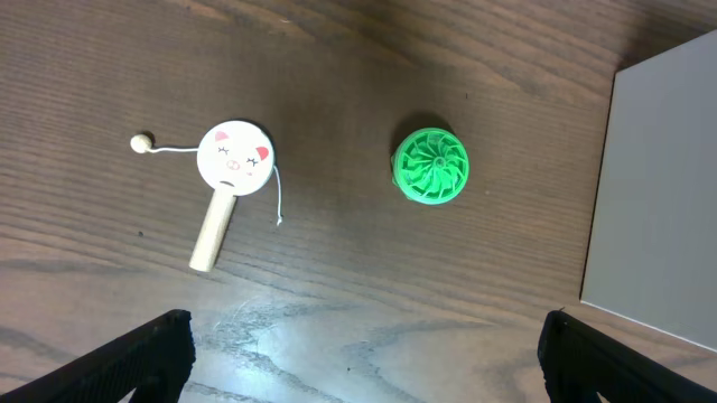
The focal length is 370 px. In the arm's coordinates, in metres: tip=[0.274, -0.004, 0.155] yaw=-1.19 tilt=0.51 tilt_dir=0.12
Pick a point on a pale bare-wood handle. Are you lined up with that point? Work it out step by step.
Pale bare-wood handle: pixel (222, 202)
Spot straight below the gripper: (325, 257)
Gap right in the image ≈ -0.069 m
Gap up in the image ≈ 0.037 m
Image right, in the arm's axes = (cos(yaw), sin(yaw)) = (cos(-1.19), sin(-1.19)) = (0.372, -0.928)
Image up, in the arm's axes = (-sin(yaw), cos(yaw)) = (0.928, 0.372)
Move = gap right × image right + gap up × image up = -0.069 × (0.372, -0.928) + 0.037 × (0.928, 0.372) = (0.009, 0.078) m
Goal = tip + move = (0.274, -0.004) + (0.009, 0.078) = (0.283, 0.074) m
Distance to move = √(0.009² + 0.078²) = 0.079 m
Lined up (within 0.02 m)? 0.079 ≥ 0.02, so no
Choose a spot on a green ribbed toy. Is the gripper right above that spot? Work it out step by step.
Green ribbed toy: pixel (431, 167)
Spot straight below the gripper: (325, 257)
Gap right in the image ≈ 0.067 m
Gap up in the image ≈ 0.063 m
Image right, in the arm's axes = (cos(yaw), sin(yaw)) = (cos(-1.19), sin(-1.19)) = (0.372, -0.928)
Image up, in the arm's axes = (-sin(yaw), cos(yaw)) = (0.928, 0.372)
Move = gap right × image right + gap up × image up = 0.067 × (0.372, -0.928) + 0.063 × (0.928, 0.372) = (0.083, -0.039) m
Goal = tip + move = (0.274, -0.004) + (0.083, -0.039) = (0.357, -0.043) m
Distance to move = √(0.083² + (-0.039)²) = 0.092 m
Lined up (within 0.02 m)? 0.092 ≥ 0.02, so no
